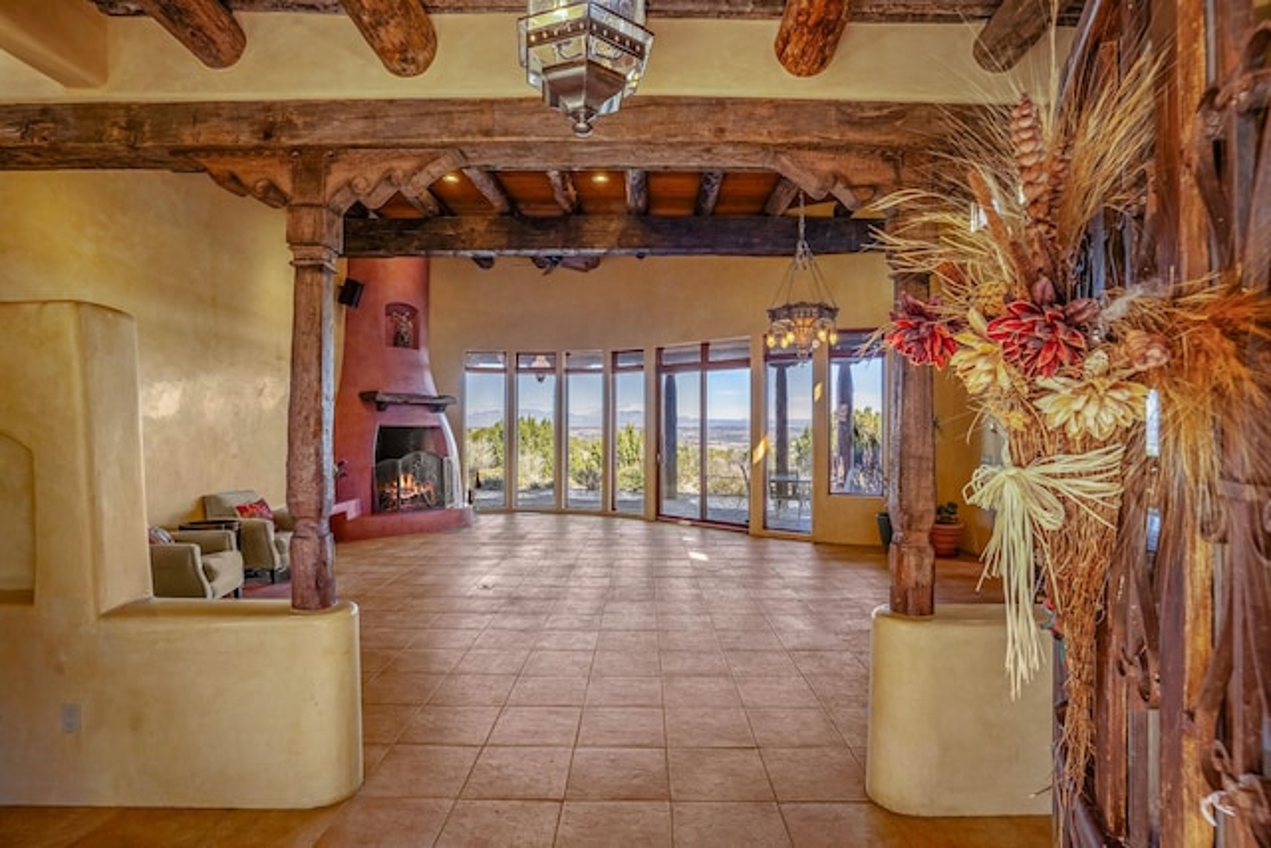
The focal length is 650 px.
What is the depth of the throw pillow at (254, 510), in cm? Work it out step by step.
Edge pixels: (235, 508), (274, 511)
Actual size ≈ 37.7 cm
Size in the image = √((274 - 235)² + (511 - 508)²) = 39 px
Depth = focal length · actual size / size in the image = 650 · 37.7 / 39 = 628.3 cm
